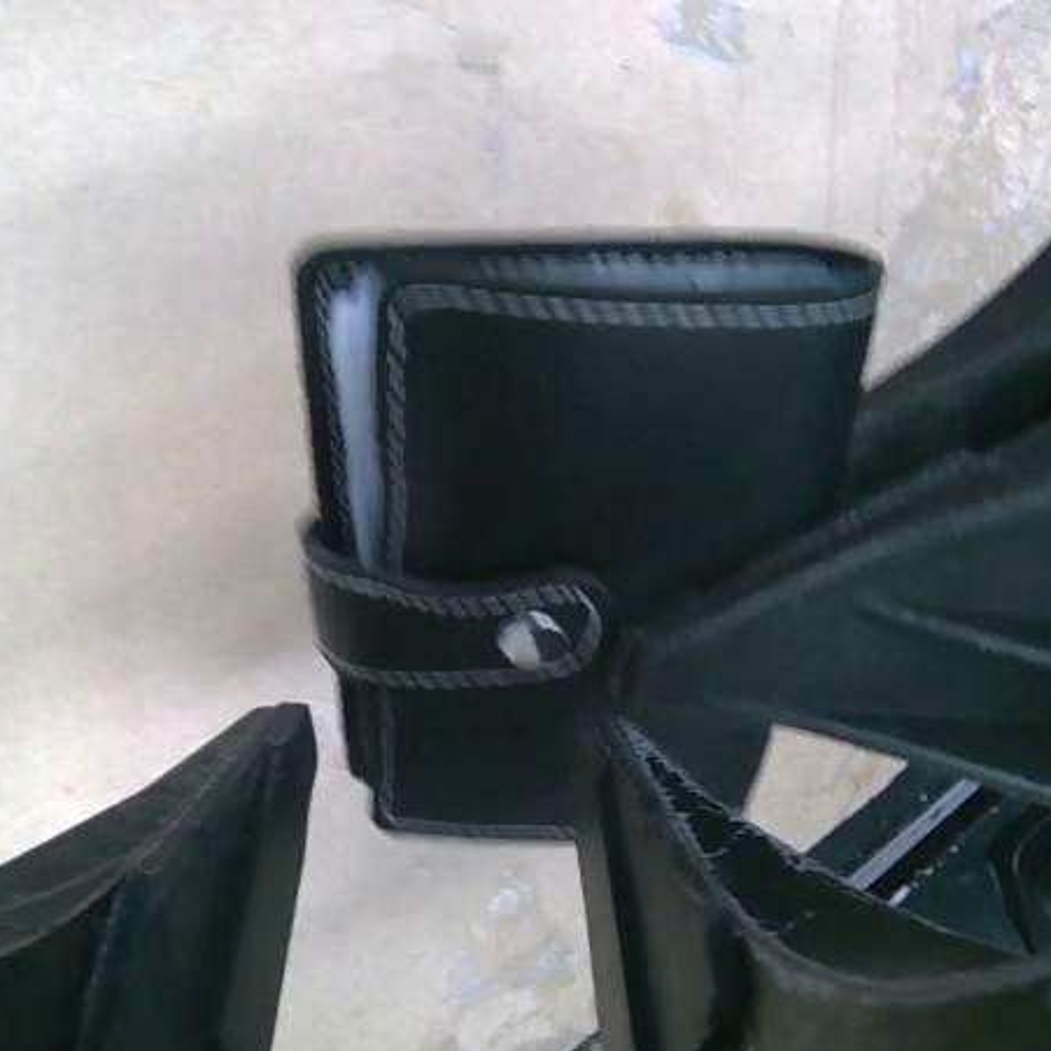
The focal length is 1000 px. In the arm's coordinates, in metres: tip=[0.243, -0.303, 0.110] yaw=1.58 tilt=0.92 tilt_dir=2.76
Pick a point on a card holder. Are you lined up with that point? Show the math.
Card holder: pixel (586, 397)
Going straight down, the gripper lands at: (403, 717)
Error right in the picture ≈ 0.009 m
Error up in the picture ≈ 0.047 m
Picture right, in the arm's axes = (cos(yaw), sin(yaw)) = (cos(1.58), sin(1.58)) = (-0.009, 1.000)
Picture up, in the arm's axes = (-sin(yaw), cos(yaw)) = (-1.000, -0.009)
Move = error right · picture right + error up · picture up = 0.009 · (-0.009, 1.000) + 0.047 · (-1.000, -0.009) = (-0.047, 0.009) m
Goal = tip + move = (0.243, -0.303) + (-0.047, 0.009) = (0.196, -0.294) m
Length of the move = √((-0.047)² + 0.009²) = 0.048 m
Lined up (within 0.02 m)? 0.048 ≥ 0.02, so no
